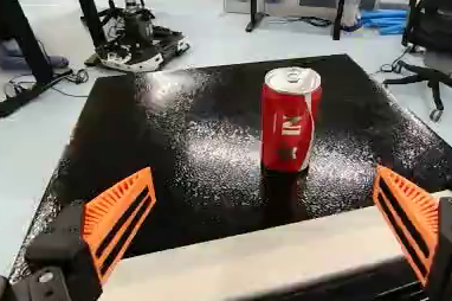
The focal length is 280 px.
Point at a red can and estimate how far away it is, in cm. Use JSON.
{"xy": [290, 101], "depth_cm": 25.8}
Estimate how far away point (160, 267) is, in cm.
23.8
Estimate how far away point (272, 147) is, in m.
0.295
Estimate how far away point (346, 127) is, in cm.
38.7
